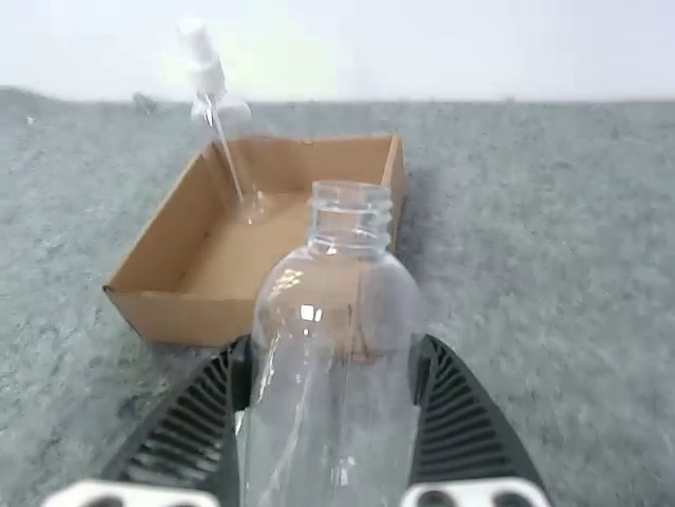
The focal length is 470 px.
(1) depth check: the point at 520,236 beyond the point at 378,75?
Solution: No
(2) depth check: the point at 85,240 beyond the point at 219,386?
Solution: Yes
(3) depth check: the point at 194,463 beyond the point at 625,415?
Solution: No
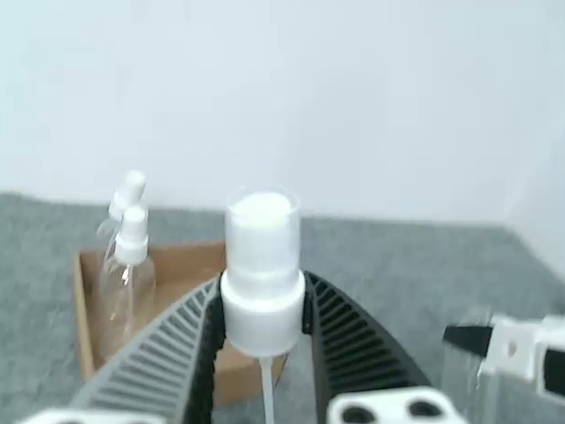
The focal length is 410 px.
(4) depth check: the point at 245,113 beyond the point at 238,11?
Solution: Yes
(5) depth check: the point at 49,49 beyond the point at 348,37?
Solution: No
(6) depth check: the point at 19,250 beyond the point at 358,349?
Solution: Yes
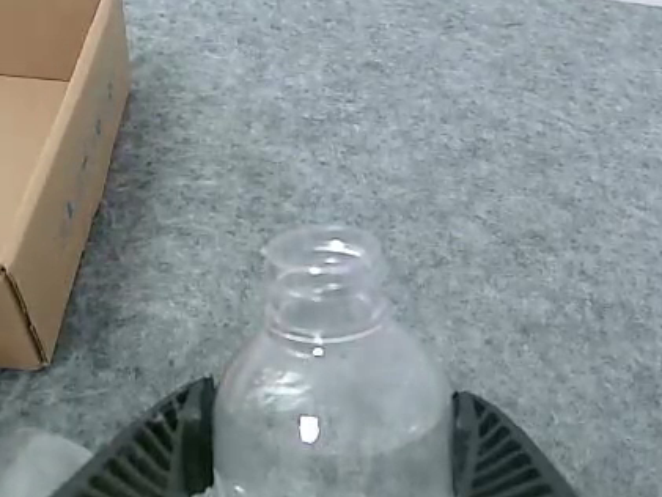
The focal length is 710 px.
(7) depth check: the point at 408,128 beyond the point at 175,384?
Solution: Yes
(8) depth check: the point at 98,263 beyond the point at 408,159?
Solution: No
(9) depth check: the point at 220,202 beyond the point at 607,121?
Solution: No
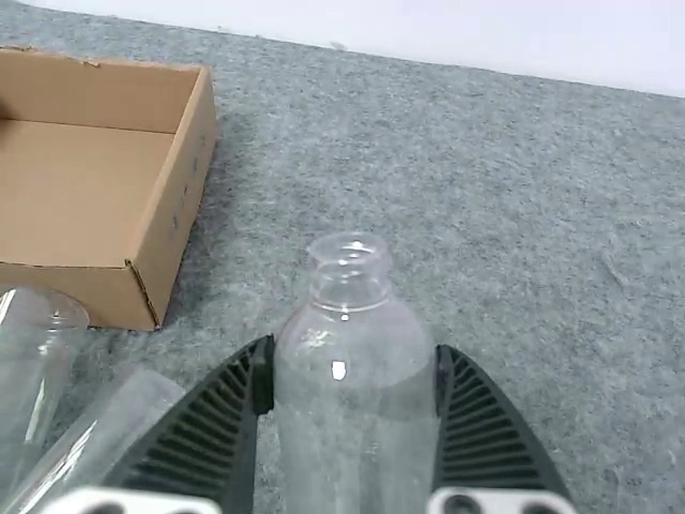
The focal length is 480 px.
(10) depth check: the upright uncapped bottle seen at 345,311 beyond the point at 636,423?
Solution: No
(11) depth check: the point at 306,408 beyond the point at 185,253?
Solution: No
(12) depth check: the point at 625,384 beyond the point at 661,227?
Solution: No
